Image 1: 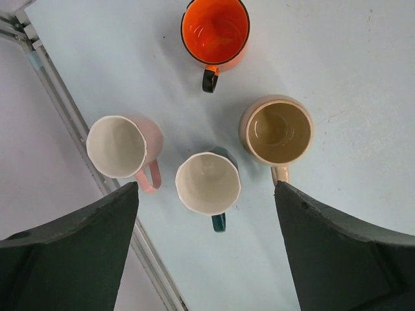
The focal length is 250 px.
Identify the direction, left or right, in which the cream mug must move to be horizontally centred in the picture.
Left.
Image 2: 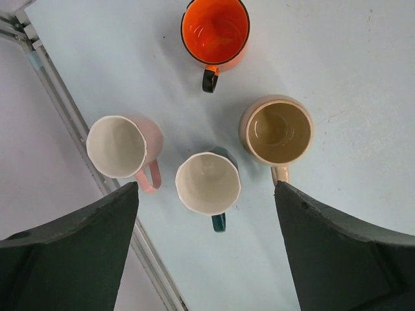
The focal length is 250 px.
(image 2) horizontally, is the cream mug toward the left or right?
Right.
